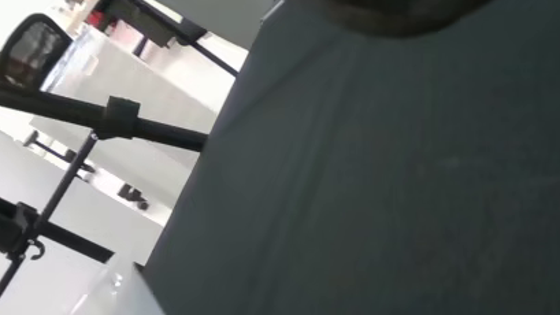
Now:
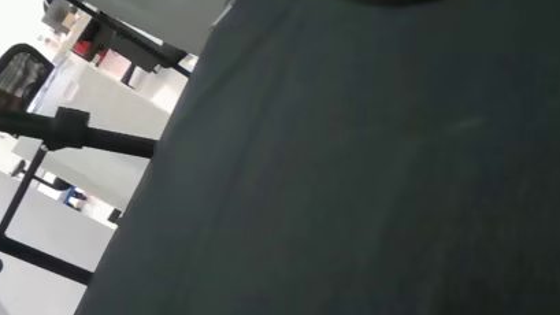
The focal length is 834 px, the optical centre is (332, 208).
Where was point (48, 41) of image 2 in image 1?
[62, 11]
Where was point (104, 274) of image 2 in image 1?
[158, 271]
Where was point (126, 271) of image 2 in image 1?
[183, 270]
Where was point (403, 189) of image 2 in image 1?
[523, 231]
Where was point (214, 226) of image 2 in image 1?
[288, 237]
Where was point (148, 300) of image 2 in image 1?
[214, 305]
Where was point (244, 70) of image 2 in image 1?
[308, 74]
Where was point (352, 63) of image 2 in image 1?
[445, 86]
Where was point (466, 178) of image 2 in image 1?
out of view
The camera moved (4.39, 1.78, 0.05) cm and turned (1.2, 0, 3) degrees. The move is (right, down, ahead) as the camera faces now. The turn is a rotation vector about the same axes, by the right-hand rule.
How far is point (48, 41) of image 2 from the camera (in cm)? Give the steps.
Match in image 1: (62, 11)
Lens distortion: small
Corrected for the turn = (62, 11) rotated by (-1.2, 0, -3) degrees = (54, 44)
Parallax in x = 54 - 48 = 6 px, too small to triangulate
Depth by eye ≈ 580.2 cm
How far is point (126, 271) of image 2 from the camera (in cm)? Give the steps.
Match in image 1: (183, 270)
Lens distortion: small
Corrected for the turn = (183, 270) rotated by (-1.2, 0, -3) degrees = (187, 295)
Parallax in x = 187 - 126 = 61 px
Pixels from centre = 187 - 332 = -145 px
Depth = (focal length · move right - pixels from centre · move ahead) / parallax = (834 · 4.39 - (-145) · 0.05) / 61 = (3661.26 - (-7.25)) / 61 = 3668.51 / 61 = 60.1 cm
